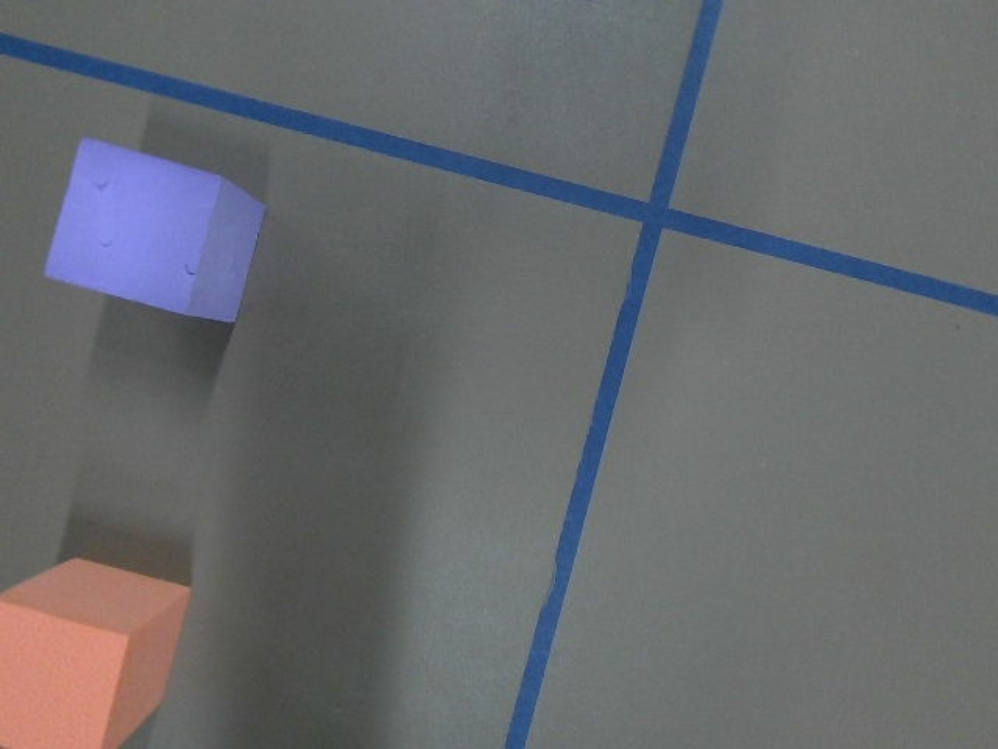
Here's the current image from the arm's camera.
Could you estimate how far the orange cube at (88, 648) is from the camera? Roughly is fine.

293 millimetres

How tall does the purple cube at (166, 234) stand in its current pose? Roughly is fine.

62 millimetres

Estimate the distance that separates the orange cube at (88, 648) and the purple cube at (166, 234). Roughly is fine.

172 millimetres

